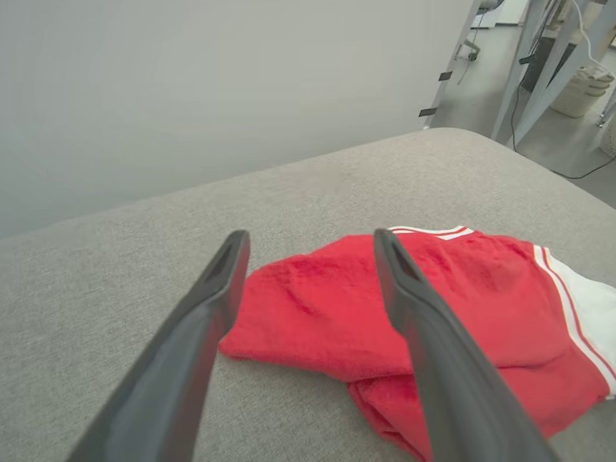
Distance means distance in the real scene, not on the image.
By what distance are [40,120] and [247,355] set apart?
45.0cm

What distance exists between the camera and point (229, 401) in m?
0.20

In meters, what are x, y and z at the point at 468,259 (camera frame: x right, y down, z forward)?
(0.128, 0.023, 0.252)

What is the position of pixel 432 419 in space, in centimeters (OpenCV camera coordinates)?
(2.5, 3.8, 6.4)

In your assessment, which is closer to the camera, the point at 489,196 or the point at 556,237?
the point at 556,237

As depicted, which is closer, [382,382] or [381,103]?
[382,382]

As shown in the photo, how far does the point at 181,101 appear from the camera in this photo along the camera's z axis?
0.49 m

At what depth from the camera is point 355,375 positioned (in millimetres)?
184

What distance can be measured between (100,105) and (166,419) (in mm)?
514

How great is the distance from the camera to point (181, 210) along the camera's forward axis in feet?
1.09

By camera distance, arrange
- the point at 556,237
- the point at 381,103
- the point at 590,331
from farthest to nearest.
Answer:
the point at 381,103 > the point at 556,237 > the point at 590,331

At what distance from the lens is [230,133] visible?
571mm

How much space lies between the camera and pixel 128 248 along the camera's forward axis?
11.13 inches

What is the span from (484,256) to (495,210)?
170mm

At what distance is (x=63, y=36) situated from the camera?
35.8cm

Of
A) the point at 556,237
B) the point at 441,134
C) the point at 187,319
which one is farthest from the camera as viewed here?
the point at 441,134

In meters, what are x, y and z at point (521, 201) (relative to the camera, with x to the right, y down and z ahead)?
(0.292, -0.040, 0.429)

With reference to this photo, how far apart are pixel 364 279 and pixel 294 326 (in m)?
0.06

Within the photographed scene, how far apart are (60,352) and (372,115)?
71.7 centimetres

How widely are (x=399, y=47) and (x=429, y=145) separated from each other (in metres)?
0.27

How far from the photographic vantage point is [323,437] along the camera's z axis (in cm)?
19.8

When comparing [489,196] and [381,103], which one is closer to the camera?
[489,196]

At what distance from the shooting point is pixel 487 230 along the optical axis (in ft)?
1.21
